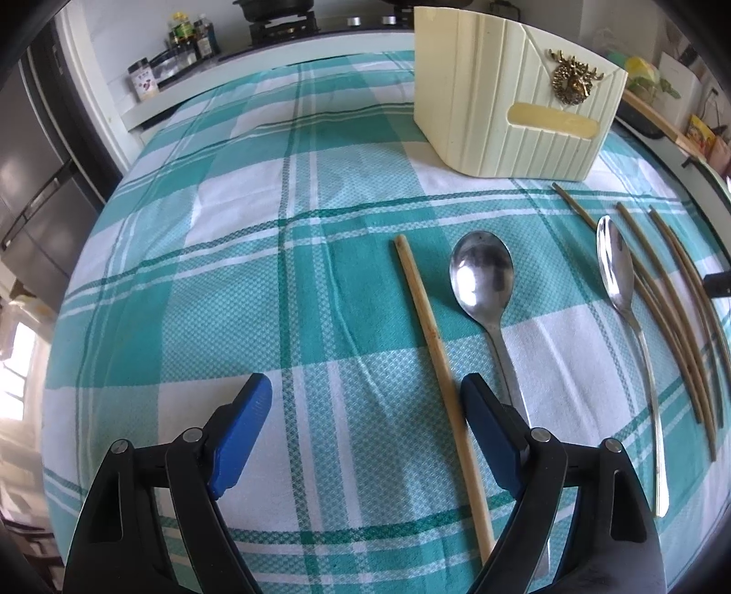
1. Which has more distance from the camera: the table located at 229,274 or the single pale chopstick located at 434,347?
table
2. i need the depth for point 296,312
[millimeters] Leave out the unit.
138
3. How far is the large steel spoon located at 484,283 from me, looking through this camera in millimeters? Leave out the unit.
128
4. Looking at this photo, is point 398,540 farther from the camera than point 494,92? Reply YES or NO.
NO
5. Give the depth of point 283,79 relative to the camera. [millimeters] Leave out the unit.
362
